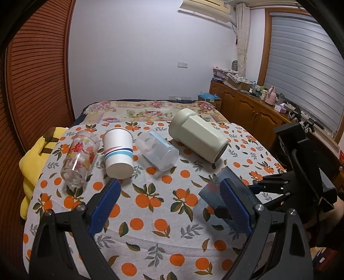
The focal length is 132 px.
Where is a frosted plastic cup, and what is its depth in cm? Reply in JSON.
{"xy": [157, 153], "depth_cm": 25.1}
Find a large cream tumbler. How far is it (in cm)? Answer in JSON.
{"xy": [197, 138], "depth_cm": 28.8}
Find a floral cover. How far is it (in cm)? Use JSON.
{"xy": [150, 110], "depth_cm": 121.9}
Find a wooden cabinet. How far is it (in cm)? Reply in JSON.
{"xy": [253, 112], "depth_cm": 138.2}
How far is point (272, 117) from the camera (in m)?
1.121
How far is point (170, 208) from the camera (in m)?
0.202
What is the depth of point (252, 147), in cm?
40.0
